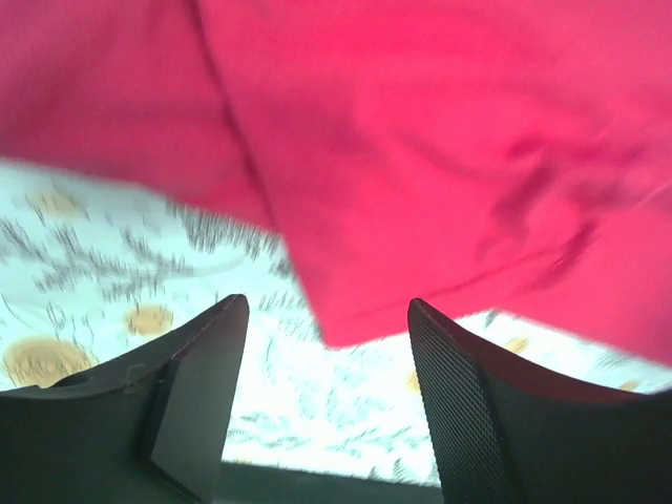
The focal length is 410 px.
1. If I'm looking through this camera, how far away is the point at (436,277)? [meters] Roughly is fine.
about 0.21 m
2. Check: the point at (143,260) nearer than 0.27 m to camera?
yes
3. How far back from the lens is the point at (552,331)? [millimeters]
about 265 mm
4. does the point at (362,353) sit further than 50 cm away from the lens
no
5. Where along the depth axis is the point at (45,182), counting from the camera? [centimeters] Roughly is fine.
about 15 cm
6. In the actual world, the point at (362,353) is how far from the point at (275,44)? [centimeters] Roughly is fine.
about 17 cm
